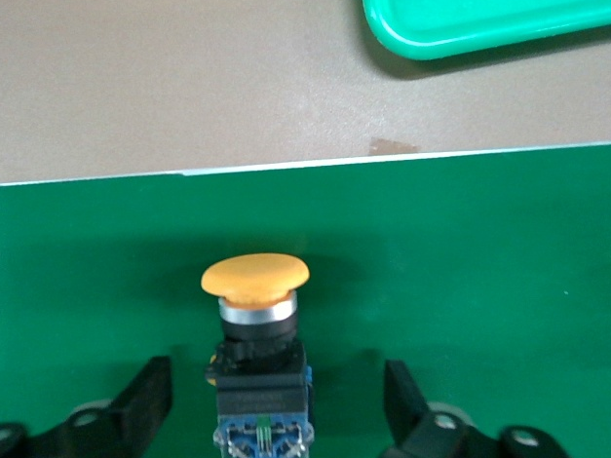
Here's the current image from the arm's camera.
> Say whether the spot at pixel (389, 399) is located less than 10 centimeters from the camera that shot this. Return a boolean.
false
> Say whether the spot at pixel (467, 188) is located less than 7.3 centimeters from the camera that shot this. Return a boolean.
false
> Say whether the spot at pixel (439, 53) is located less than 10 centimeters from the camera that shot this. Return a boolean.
false
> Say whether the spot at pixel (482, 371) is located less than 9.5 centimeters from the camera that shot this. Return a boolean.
false
